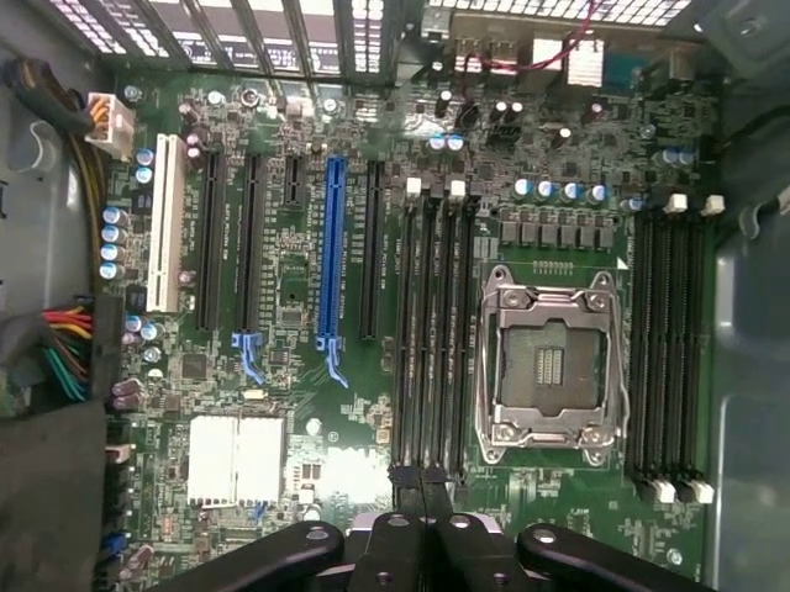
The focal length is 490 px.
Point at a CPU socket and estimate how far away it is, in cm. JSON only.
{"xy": [549, 357], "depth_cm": 25.3}
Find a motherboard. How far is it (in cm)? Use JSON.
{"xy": [448, 284], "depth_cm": 25.0}
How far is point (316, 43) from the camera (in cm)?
22.1
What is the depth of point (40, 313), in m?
0.20
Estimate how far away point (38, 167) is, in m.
0.20
